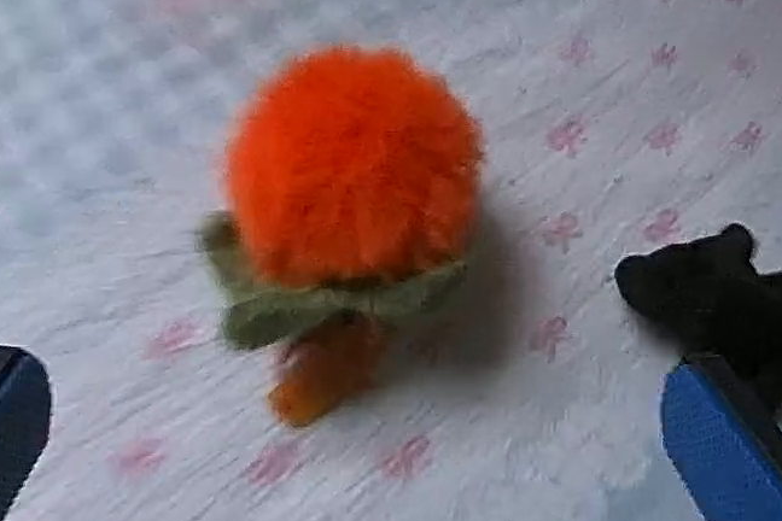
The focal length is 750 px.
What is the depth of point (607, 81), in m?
0.279
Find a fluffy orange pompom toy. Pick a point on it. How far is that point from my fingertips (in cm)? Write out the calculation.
Where the fingertips would meet: at (356, 361), depth ≈ 13.1 cm
Fluffy orange pompom toy: at (355, 157), depth ≈ 18.8 cm
Ahead = object depth − fingertip depth = 18.8 − 13.1 = 5.7 cm
Right of the fingertips ≈ 0.0 cm
Down from the fingertips ≈ -3.7 cm
Total distance = √(ahead² + right² + down²) = √(5.7² + 0.0² + (-3.7)²) = 6.8 cm
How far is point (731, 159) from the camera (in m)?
0.266
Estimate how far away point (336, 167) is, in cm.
18.9
